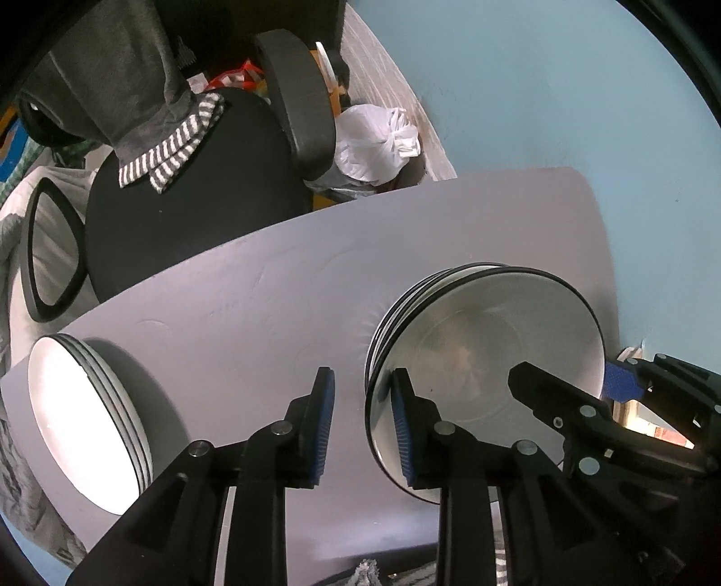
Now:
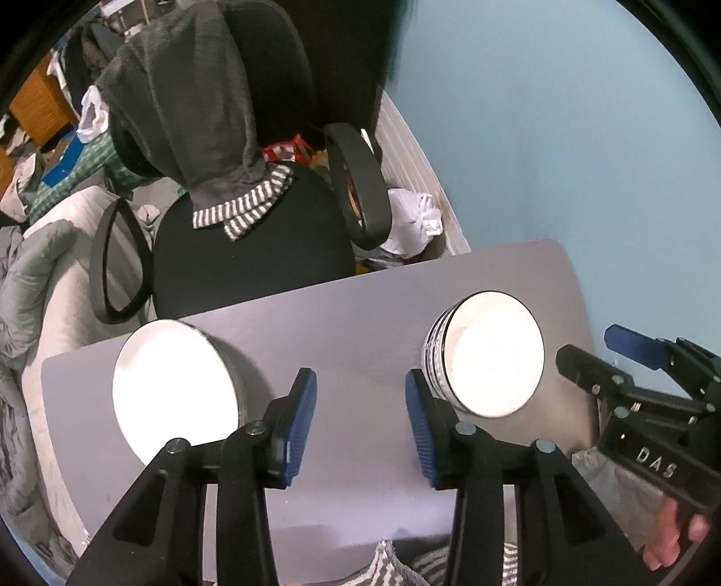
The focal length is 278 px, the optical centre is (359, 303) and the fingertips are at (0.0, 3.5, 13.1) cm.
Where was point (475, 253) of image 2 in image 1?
[464, 180]
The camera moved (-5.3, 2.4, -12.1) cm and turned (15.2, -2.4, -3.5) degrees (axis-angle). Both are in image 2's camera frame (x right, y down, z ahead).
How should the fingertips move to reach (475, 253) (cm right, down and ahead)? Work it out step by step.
Same point in image 1: (464, 180)
Lens distortion: too large to triangulate
Depth by eye ≈ 32.9 cm
Right of the camera ≈ 14.8 cm
Down from the camera ≈ -6.4 cm
From the fingertips = (right, down, depth) − fingertips = (14.8, -6.4, 32.9) − (0.0, 3.5, 13.1) = (14.8, -9.9, 19.8) cm
Is that point where the fingertips would close? no
